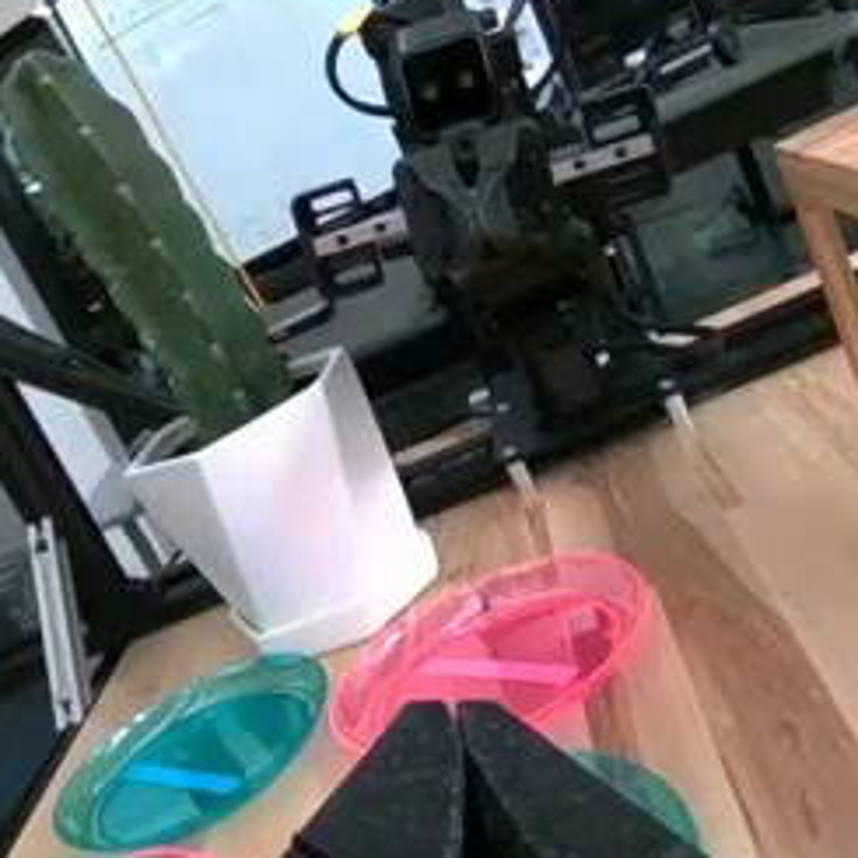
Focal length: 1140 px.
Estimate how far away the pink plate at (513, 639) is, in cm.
56.2
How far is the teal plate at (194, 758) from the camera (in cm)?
58.3
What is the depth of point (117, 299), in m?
0.617
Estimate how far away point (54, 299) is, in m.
3.777
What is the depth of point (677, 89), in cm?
102.9
